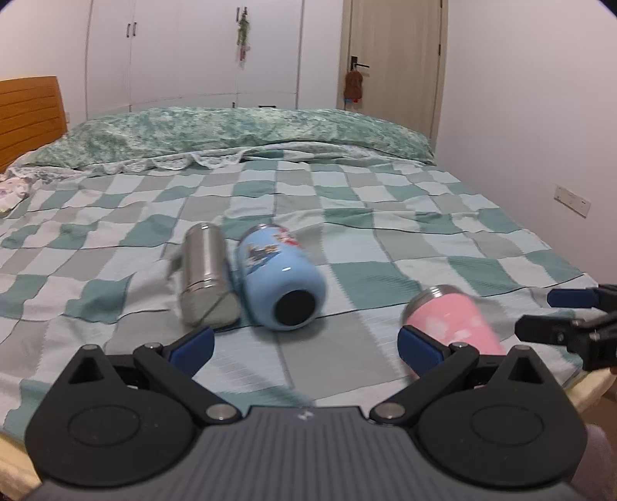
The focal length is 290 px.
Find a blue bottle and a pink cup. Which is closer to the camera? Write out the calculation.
Blue bottle: at (284, 288), depth ≈ 26.5 cm
Pink cup: at (442, 312), depth ≈ 22.7 cm
Comparison: 22.7 < 26.5
Answer: pink cup
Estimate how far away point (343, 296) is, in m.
0.35
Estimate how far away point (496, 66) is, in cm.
134.7
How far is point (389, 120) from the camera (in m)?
2.08
